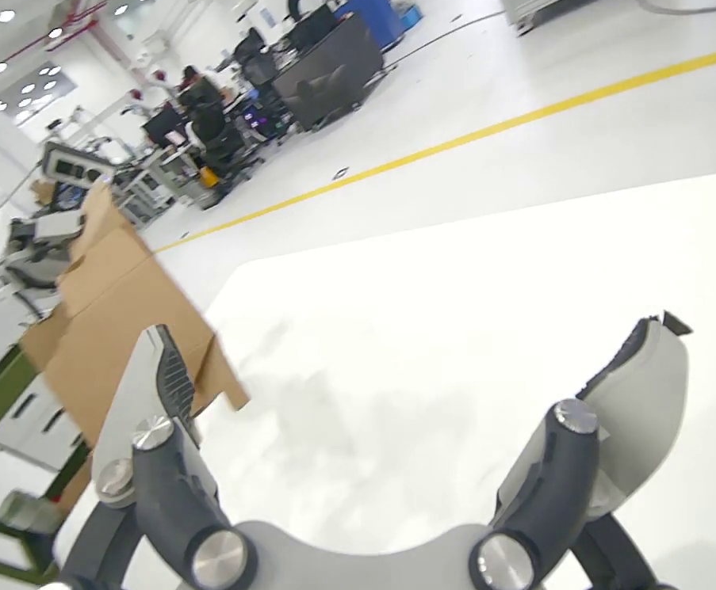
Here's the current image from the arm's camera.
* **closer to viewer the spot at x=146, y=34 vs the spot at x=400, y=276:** spot at x=400, y=276
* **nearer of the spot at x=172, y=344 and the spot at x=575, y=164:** spot at x=172, y=344
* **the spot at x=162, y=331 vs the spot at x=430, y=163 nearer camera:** spot at x=162, y=331
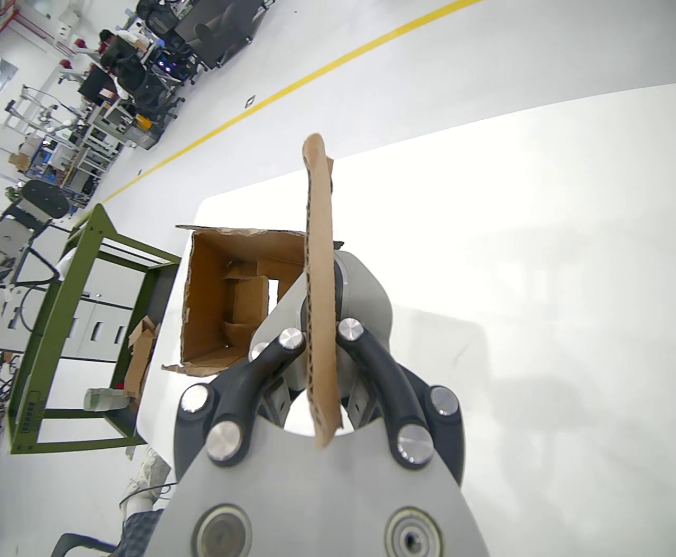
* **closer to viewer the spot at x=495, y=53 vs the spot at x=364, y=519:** spot at x=364, y=519
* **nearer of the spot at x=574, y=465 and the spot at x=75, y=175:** spot at x=574, y=465
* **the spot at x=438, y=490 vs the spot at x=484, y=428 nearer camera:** spot at x=438, y=490
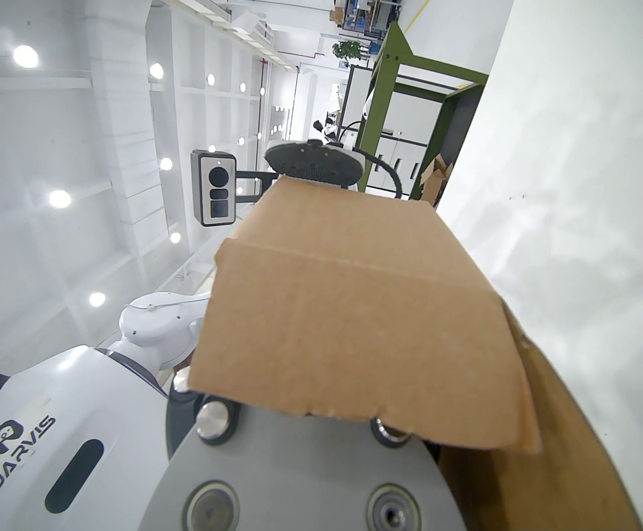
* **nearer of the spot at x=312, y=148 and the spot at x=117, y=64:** spot at x=312, y=148
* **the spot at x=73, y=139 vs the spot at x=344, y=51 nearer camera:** spot at x=73, y=139
